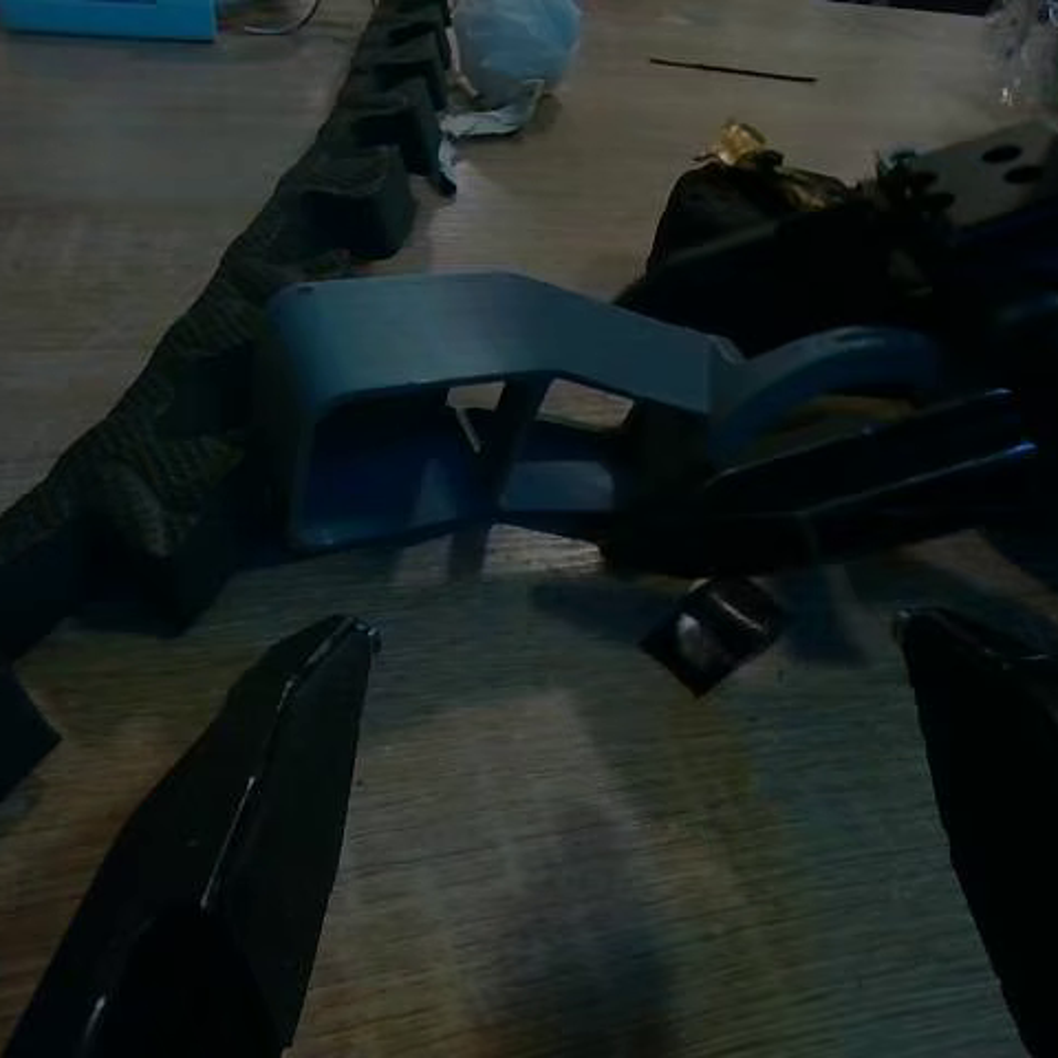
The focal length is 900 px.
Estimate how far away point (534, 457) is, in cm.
18.5
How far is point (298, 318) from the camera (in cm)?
14.2
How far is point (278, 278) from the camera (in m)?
0.20
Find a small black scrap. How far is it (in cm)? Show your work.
Pixel: (719, 631)
Edge pixels: (683, 597), (748, 662)
Apparent span = √((748 − 683)² + (662 − 597)²) = 92 px
Actual span ≈ 1.9 cm
Depth = focal length × actual span ÷ apparent span = 900 × 1.9 ÷ 92 = 18.6 cm
